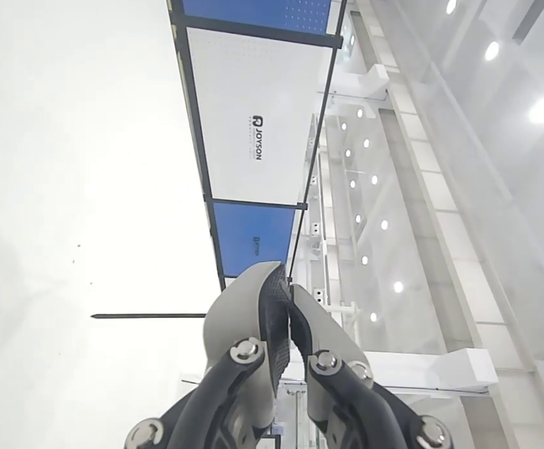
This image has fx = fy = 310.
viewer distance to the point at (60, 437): 16.4 centimeters
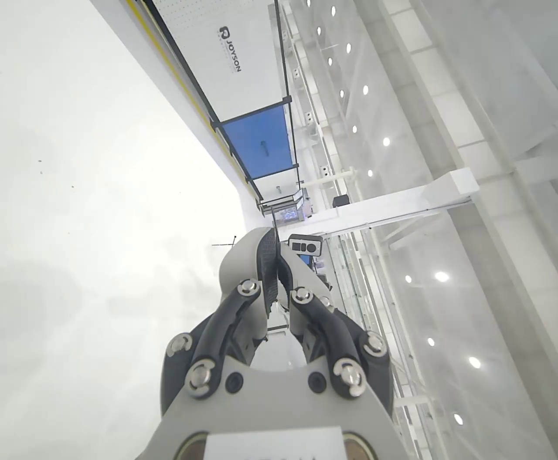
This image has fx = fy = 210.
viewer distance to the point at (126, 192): 26.3 centimeters
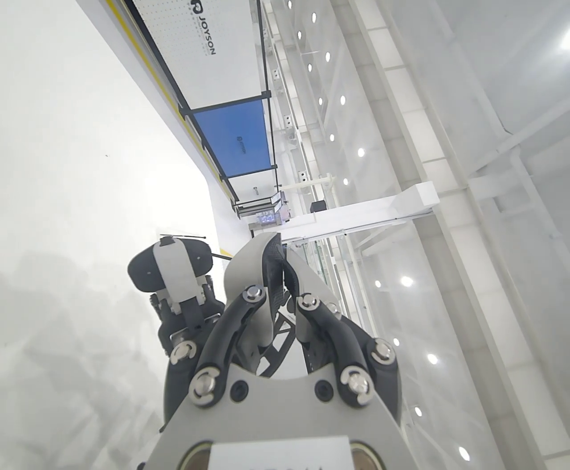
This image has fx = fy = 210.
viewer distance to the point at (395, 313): 422.3 centimeters
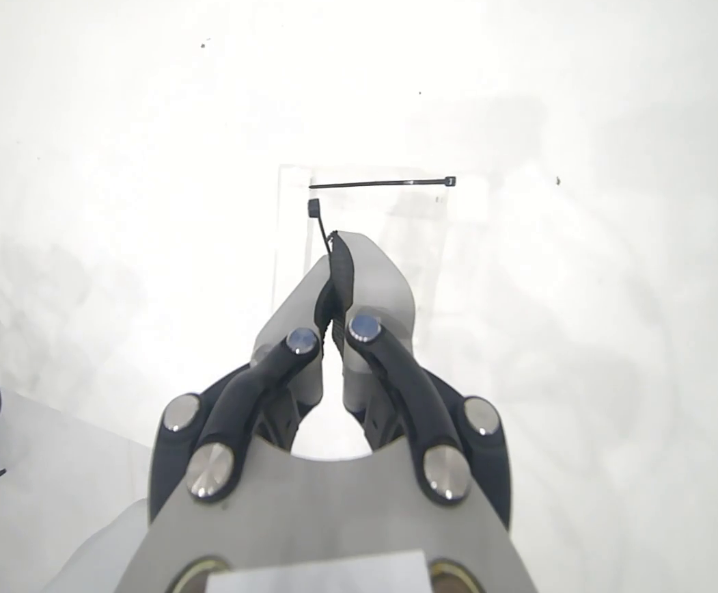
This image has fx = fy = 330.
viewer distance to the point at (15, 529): 200.8 centimeters
